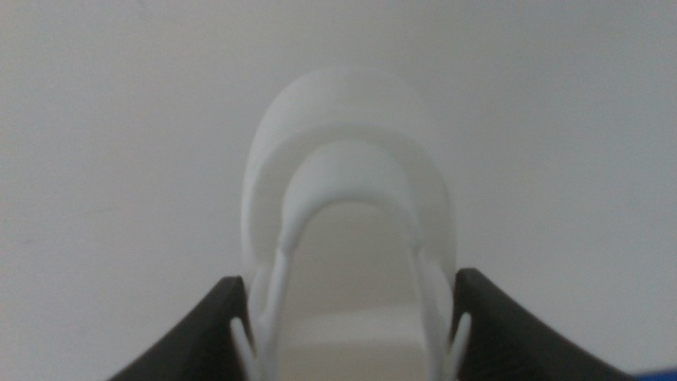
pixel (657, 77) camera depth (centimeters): 16.2
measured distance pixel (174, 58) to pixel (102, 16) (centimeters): 2.6
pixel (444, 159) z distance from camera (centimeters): 16.5
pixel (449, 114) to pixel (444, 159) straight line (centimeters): 1.5
